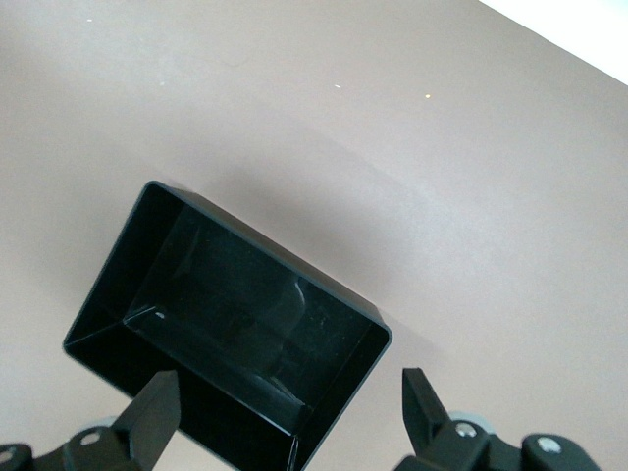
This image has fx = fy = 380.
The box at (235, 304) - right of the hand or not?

nope

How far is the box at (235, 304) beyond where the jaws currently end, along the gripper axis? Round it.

approx. 36 centimeters

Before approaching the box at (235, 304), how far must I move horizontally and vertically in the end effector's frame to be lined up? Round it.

left: 10 centimeters, then down: 8 centimeters

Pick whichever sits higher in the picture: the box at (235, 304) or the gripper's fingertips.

the box at (235, 304)

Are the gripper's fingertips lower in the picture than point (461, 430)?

nope

